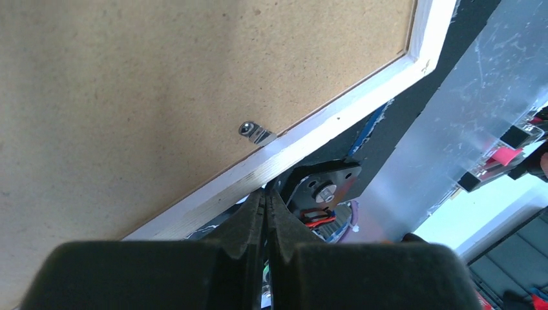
[request] Compute the depth of the spot at (71, 188) in camera coordinates. Tell me briefly.
[reply] In this image, the depth of the spot at (71, 188) is roughly 0.099 m.
[request] Depth estimate for the spot at (472, 147), please. Tell me briefly.
[reply] The distance from the camera to the spot at (472, 147) is 0.415 m.
[request] How far is the spot at (71, 188) located from the spot at (266, 106)? Tell me briefly.
[reply] The spot at (266, 106) lies at a distance from the spot at (71, 188) of about 0.079 m.
[request] Give me the range from the camera to the spot at (315, 208). Tell me briefly.
[reply] The camera is separated from the spot at (315, 208) by 0.238 m.
[request] how much farther is the spot at (172, 209) compared to the spot at (85, 174)
Tell me briefly.
[reply] Relative to the spot at (85, 174), the spot at (172, 209) is further back by 0.034 m.
[request] Is the spot at (266, 106) nearer than 0.05 m to the camera or not?
[reply] no
[request] Has the spot at (204, 28) got more than 0.1 m of space between it and the camera?
[reply] no
[request] Work out how far the spot at (315, 208) is from the spot at (472, 147). Tell me briefly.
[reply] Measured in 3D, the distance from the spot at (315, 208) to the spot at (472, 147) is 0.326 m.
